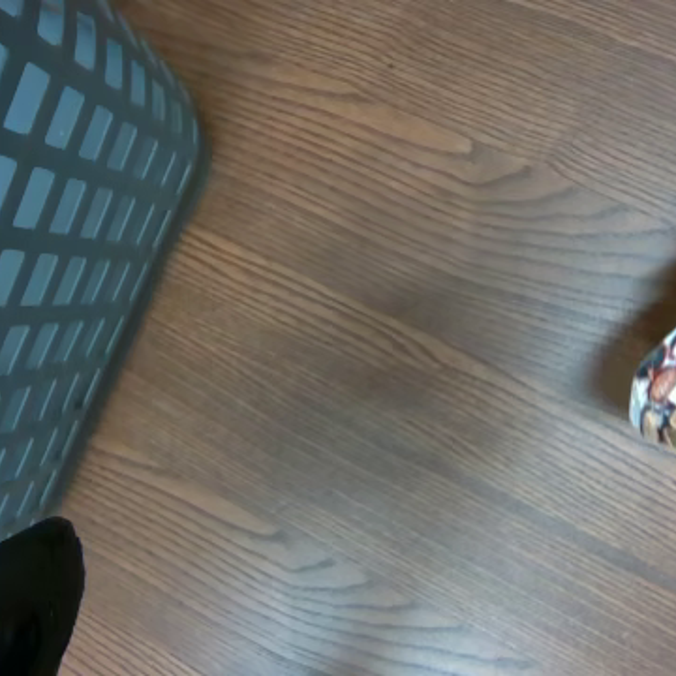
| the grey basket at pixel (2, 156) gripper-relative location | 15.4 centimeters left, then 3.3 centimeters up, then 17.4 centimeters forward |
